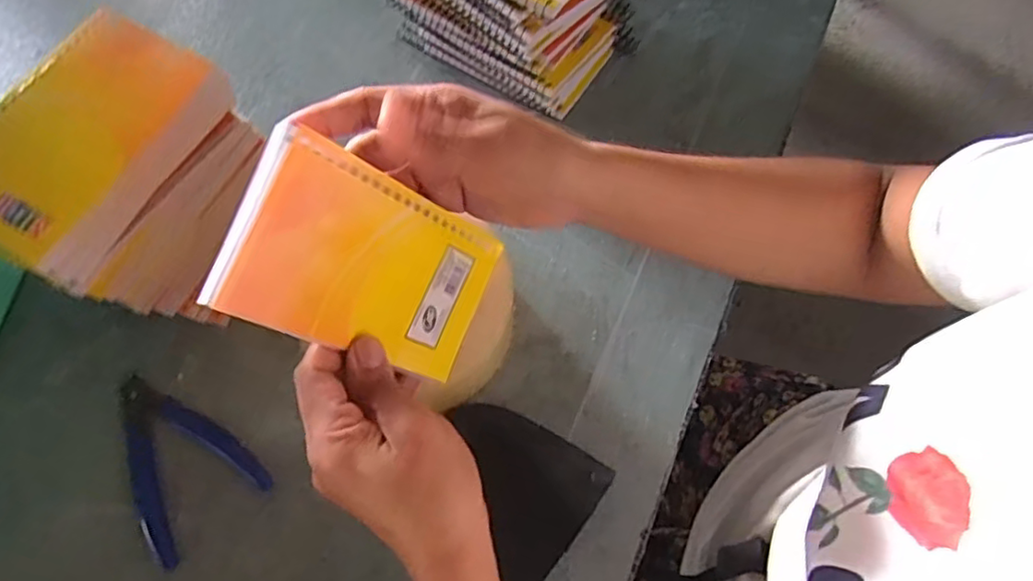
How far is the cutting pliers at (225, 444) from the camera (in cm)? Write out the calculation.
Edges: (134, 374), (171, 570)
True size across the line of sight ≈ 12.0 cm
Size in pixels = sqrt((171 - 134)^2 + (570 - 374)^2) = 199 px
Focal length ≈ 640 px
Depth = focal length * true size / size in pixels = 640 * 12.0 / 199 = 38.6 cm
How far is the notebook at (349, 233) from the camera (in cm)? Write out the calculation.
Edges: (239, 206), (476, 312)
True size across the line of sight ≈ 12.1 cm
Size in pixels = sqrt((476 - 239)^2 + (312 - 206)^2) = 260 px
Depth = focal length * true size / size in pixels = 640 * 12.1 / 260 = 29.8 cm
